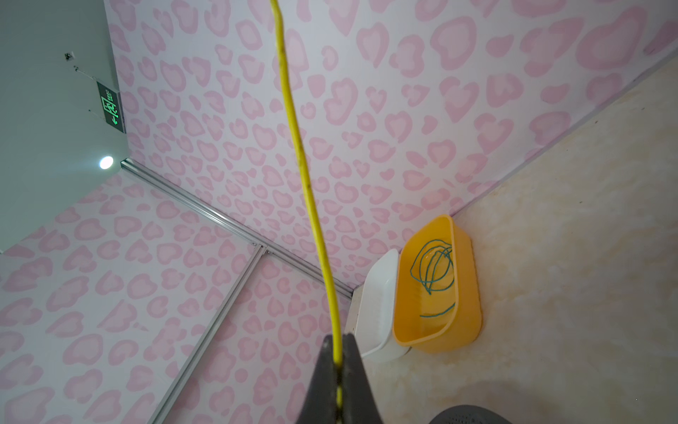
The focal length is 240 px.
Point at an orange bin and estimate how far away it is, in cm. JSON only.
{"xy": [446, 331], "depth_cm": 35.0}
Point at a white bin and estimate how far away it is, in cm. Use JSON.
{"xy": [380, 348], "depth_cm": 46.7}
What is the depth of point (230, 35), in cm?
50.9
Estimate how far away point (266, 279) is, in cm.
87.8
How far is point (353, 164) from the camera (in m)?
0.61
